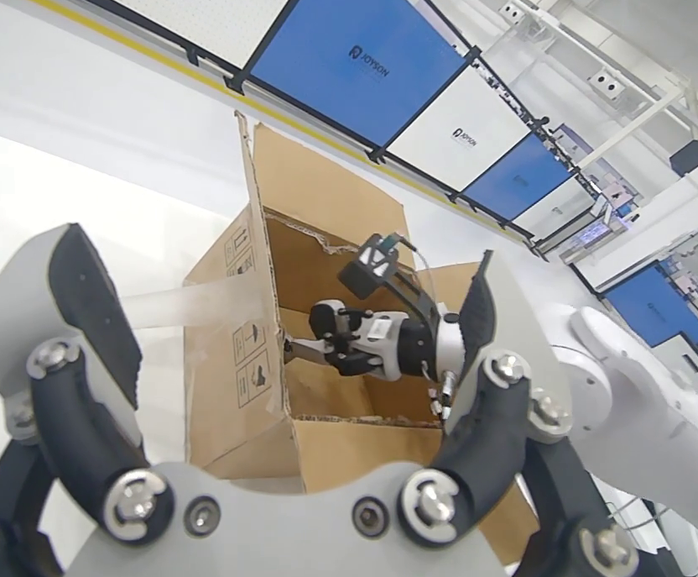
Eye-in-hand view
Input: Answer this for the image: the box seen at <328, 444> closer to the camera than the point at <481, 18>?
Output: yes
Input: Which sits closer to the camera, the point at <289, 87> or the point at <528, 233>, in this frame? Reply in plain English.
Output: From the camera's viewpoint, the closer of the point at <289, 87> and the point at <528, 233> is the point at <289, 87>.
Input: How far is the point at <523, 65> from where the picture was taken? Answer in m. Reply in plain English.
Output: The z-distance from the camera to the point at <523, 65> is 5.50 m.
Input: camera to the point at <617, 283> distance pls
Answer in m. Reply in plain English.
Output: Measured from the camera, the point at <617, 283> is 5.89 m away.
Input: Find the depth of the point at <456, 146>. Answer in m. Reply in plain English.
Output: The camera is separated from the point at <456, 146> by 3.64 m.
Input: Would the point at <509, 149> be more than 6 m from the camera in this shot?
Output: no
Input: What's the as-the-crow-flies distance from the point at <289, 87> to the box seen at <328, 444>? Answer in m. Reply in plain English.
Output: distance from the point at <289, 87> to the box seen at <328, 444> is roughly 2.73 m
